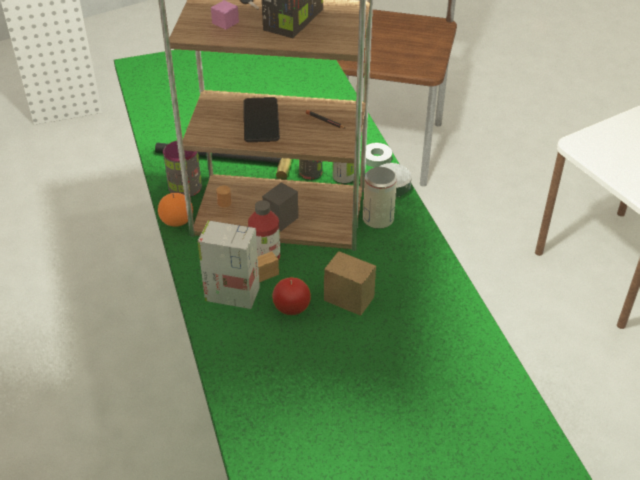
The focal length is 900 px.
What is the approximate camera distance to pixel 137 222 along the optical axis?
3.13 meters

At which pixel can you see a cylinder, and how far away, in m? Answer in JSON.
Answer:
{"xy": [224, 196], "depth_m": 1.917}

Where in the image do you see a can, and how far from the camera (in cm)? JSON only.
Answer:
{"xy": [379, 197], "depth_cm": 184.2}

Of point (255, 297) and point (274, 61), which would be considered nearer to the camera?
point (255, 297)

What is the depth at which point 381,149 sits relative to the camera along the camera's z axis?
2079mm

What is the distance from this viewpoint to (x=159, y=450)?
245.4 centimetres

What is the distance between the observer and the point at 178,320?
279.9cm

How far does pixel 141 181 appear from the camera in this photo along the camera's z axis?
3294 millimetres

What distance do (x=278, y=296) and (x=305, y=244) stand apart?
0.21 m

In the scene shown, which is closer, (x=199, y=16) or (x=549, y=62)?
(x=199, y=16)

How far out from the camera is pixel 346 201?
1952 mm

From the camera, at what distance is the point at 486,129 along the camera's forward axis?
3528mm

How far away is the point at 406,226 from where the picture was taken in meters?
1.91

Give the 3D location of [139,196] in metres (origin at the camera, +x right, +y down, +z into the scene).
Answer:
(-0.651, -0.157, 3.233)

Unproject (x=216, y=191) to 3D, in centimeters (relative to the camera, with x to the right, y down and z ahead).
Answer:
(-22.2, -10.4, 192.2)

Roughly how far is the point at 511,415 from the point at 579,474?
150mm

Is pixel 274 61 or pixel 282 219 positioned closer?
pixel 282 219

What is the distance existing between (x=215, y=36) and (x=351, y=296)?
54.1 cm

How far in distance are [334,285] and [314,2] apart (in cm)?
52.4
